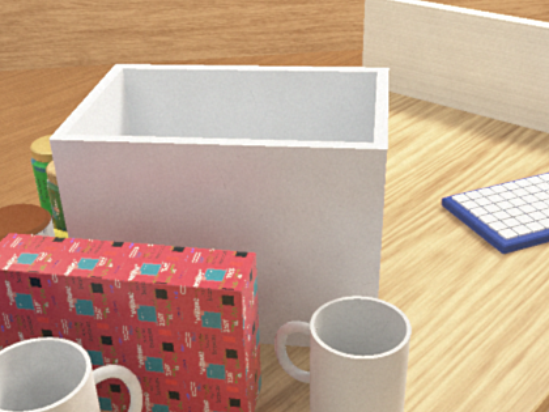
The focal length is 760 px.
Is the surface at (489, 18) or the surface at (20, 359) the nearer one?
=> surface at (20, 359)
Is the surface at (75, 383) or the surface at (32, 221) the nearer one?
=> surface at (75, 383)
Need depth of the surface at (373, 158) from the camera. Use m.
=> 0.65
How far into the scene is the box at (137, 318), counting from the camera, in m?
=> 0.63
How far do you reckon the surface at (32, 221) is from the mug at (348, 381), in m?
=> 0.37
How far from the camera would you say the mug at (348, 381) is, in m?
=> 0.62
